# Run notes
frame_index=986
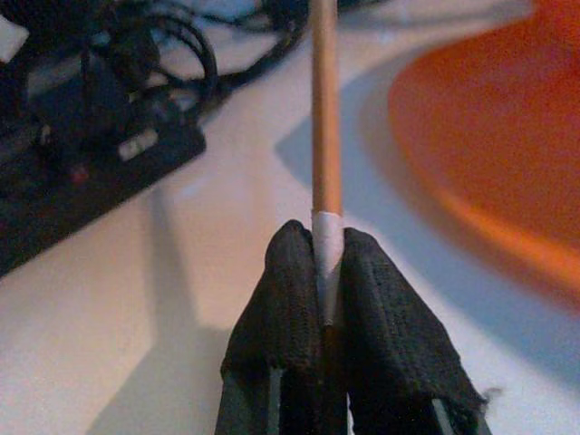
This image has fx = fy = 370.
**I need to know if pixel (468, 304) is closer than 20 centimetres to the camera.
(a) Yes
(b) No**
(a)

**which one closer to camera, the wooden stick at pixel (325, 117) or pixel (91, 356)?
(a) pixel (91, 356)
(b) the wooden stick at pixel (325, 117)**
(b)

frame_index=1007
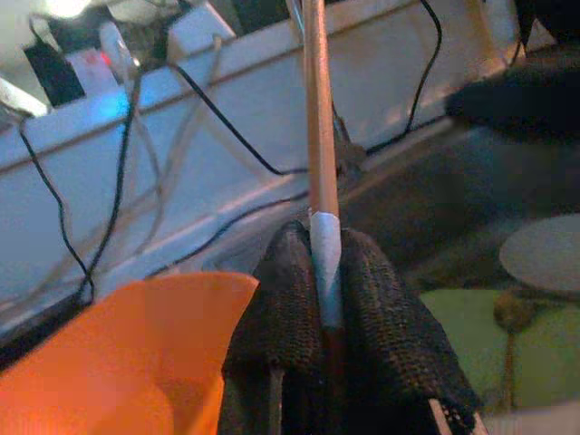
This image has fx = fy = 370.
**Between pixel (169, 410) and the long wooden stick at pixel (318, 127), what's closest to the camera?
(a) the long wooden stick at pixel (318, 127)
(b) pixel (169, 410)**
(a)

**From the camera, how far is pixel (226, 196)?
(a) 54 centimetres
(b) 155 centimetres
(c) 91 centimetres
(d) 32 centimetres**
(a)

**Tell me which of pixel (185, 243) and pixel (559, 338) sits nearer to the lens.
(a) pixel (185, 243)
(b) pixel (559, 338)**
(b)

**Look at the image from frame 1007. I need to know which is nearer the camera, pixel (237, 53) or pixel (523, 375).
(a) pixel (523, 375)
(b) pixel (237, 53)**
(a)

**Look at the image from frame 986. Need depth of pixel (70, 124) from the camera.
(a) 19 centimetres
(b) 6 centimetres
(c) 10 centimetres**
(a)

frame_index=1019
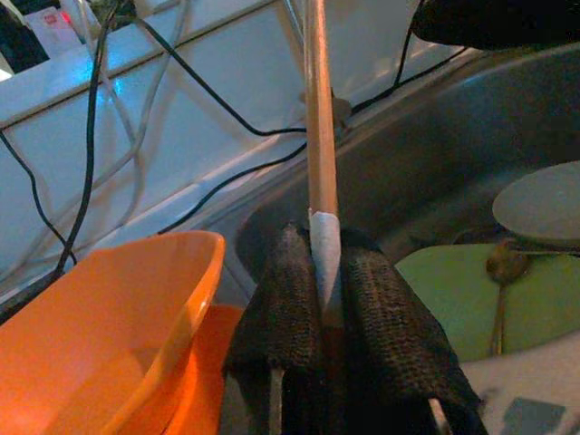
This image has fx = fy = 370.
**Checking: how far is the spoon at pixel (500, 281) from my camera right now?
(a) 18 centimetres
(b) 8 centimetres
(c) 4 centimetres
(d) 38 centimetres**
(d)

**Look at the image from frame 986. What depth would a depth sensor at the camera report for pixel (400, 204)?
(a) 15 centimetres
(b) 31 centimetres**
(a)

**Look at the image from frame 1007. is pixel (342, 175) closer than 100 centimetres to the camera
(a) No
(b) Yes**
(b)

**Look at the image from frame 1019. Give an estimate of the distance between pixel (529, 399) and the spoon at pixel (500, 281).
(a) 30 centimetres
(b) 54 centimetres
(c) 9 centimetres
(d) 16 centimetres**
(a)

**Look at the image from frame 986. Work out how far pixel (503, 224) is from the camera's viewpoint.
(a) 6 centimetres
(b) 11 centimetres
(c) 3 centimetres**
(b)

